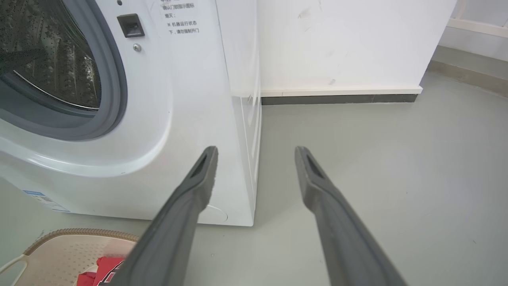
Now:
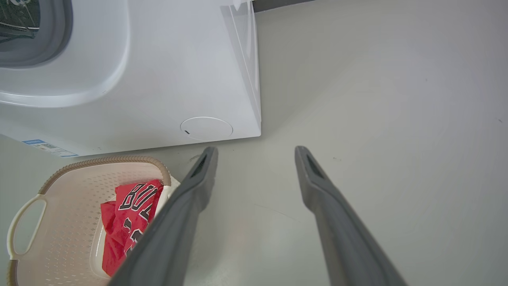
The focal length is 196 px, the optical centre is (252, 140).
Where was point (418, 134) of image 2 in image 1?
[399, 246]
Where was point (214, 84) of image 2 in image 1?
[221, 182]
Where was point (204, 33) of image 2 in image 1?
[222, 152]
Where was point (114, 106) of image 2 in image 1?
[126, 183]
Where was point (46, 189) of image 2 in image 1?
[32, 250]
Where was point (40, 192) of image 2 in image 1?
[25, 253]
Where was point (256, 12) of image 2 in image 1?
[264, 105]
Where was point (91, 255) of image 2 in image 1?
out of view
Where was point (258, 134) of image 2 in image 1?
[251, 224]
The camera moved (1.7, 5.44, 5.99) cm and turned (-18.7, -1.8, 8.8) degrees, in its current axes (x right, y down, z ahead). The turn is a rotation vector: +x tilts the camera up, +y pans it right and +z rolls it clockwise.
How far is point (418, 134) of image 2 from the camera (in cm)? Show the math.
In image 1: (399, 246)
Lens distortion: too large to triangulate
Depth ≈ 42.5 cm
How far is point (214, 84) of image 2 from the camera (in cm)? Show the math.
In image 1: (221, 182)
Lens distortion: small
Without the rotation = (221, 182) rotated by (18.7, 1.8, -8.8) degrees = (230, 121)
Parallax in y = 121 - 84 = 37 px
Pixels from centre = 121 - 140 = -19 px
Depth = (focal length × move down - pixels from centre × move ahead) / parallax = (196 × 5.44 - (-19) × 5.99) / 37 = (1066.24 - (-113.81)) / 37 = 1180.05 / 37 = 31.9 cm
